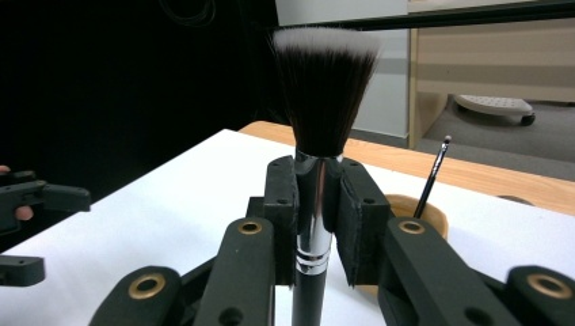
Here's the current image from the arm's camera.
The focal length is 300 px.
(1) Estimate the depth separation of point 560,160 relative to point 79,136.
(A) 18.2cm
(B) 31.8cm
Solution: (A) 18.2cm
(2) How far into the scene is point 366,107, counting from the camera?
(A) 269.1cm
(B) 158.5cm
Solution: (B) 158.5cm
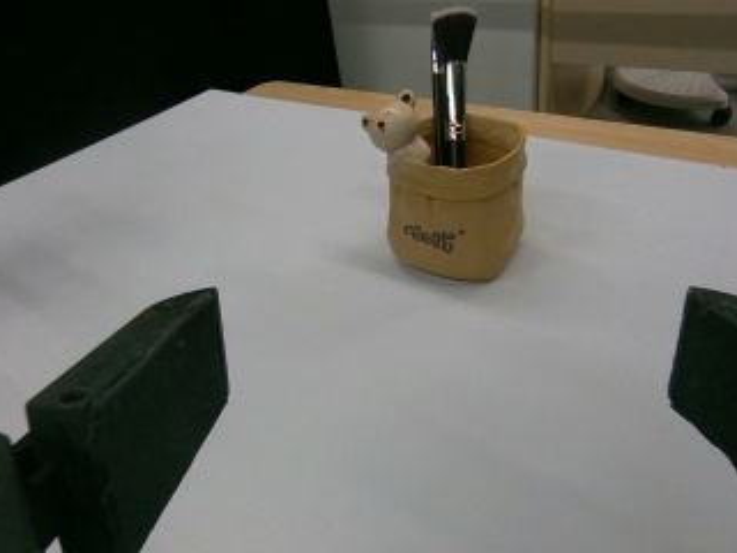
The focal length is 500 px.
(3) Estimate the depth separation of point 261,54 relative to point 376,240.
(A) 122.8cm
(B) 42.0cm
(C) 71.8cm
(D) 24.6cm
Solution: (A) 122.8cm
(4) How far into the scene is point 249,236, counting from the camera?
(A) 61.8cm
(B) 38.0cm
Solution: (B) 38.0cm
